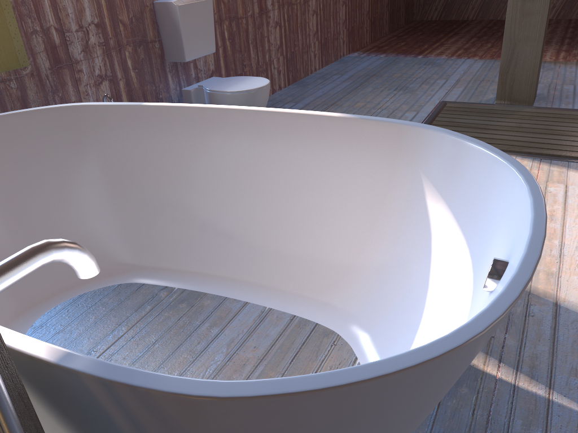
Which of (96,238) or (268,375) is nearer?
(268,375)

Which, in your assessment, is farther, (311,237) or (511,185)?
(311,237)

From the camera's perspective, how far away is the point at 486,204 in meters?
1.23

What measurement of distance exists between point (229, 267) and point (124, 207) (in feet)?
1.67

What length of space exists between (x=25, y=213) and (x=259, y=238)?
3.04 ft

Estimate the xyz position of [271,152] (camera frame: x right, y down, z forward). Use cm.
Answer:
(-6, -22, 174)

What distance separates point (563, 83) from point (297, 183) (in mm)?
3379

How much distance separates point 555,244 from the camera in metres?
2.03

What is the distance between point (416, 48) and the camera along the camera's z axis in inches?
229

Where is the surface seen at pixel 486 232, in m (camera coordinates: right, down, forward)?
(0.47, 0.04, 1.20)

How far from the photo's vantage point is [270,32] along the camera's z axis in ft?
13.8

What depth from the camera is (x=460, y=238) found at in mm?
1316

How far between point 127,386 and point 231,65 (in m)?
3.47

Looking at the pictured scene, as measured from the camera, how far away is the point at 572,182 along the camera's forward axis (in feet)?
8.24

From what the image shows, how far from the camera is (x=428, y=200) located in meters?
1.44

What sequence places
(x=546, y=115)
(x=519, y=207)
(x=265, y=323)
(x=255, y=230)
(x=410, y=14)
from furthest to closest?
(x=410, y=14) → (x=546, y=115) → (x=255, y=230) → (x=265, y=323) → (x=519, y=207)

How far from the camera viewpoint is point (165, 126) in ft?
6.16

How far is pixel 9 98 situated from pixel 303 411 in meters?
2.30

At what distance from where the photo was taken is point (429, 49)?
5.72m

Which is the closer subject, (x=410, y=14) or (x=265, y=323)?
(x=265, y=323)

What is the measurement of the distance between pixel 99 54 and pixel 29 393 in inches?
90.7

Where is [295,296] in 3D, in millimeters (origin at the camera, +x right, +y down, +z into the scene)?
(23, 288, 1794)

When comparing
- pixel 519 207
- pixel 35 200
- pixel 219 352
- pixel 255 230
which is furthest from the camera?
pixel 35 200
